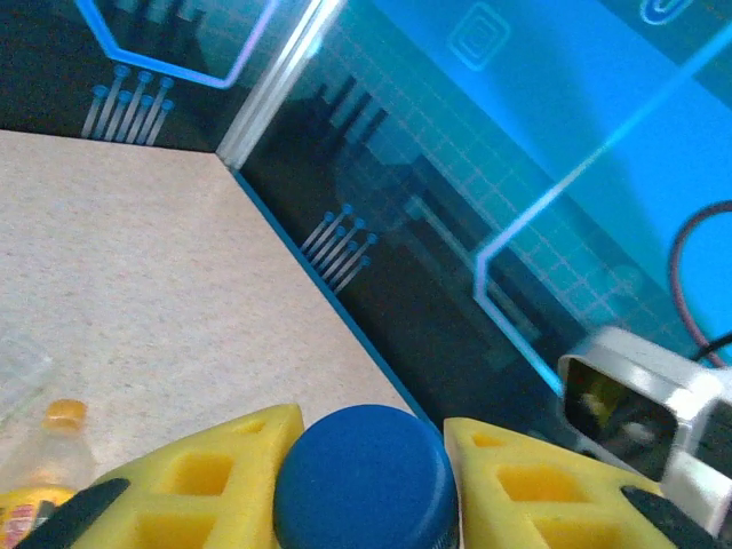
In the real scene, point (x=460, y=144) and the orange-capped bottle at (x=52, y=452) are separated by 24.3 in, point to point.
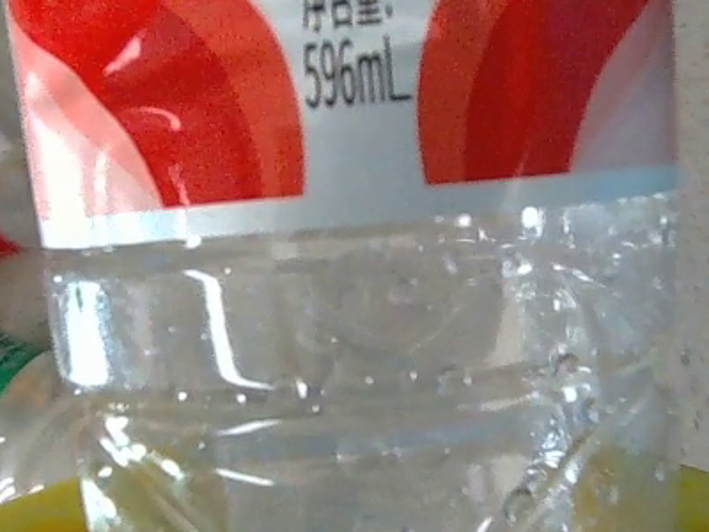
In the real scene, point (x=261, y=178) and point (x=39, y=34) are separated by 1.0 in, point to point.
